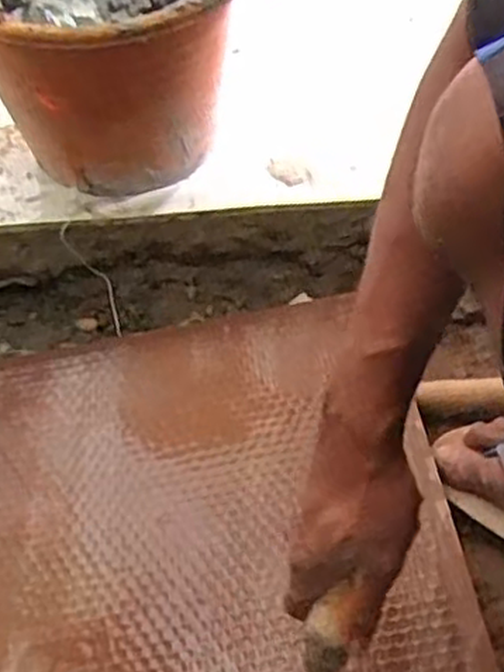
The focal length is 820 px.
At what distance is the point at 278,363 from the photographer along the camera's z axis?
0.728 m

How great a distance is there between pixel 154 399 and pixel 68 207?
0.655 ft

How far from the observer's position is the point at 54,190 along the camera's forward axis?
0.780 m

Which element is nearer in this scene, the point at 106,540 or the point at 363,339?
the point at 363,339

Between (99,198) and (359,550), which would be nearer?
(359,550)

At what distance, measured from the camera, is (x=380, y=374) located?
431mm

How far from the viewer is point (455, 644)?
0.546 meters

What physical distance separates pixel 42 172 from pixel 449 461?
46.3 cm

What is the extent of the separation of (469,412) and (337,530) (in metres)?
0.302

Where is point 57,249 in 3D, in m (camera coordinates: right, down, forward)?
(-0.183, -0.081, 0.786)

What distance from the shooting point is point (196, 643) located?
57.9cm

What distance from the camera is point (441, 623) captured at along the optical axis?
55.8 centimetres

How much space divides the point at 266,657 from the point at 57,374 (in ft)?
1.090

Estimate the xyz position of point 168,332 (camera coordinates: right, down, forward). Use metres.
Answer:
(-0.079, -0.003, 0.787)

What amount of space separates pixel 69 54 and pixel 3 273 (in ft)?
0.874

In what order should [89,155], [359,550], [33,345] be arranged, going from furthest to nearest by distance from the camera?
[33,345], [89,155], [359,550]

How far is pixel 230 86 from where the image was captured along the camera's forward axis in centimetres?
77.1

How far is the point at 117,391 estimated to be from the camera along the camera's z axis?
29.23 inches

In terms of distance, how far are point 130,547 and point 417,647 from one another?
232 millimetres

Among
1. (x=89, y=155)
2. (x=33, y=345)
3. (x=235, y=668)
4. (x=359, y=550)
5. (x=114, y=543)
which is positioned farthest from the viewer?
(x=33, y=345)

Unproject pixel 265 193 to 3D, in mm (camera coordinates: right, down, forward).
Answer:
(13, -134, 770)

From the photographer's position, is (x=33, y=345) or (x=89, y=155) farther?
(x=33, y=345)

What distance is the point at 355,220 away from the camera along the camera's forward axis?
0.775 meters
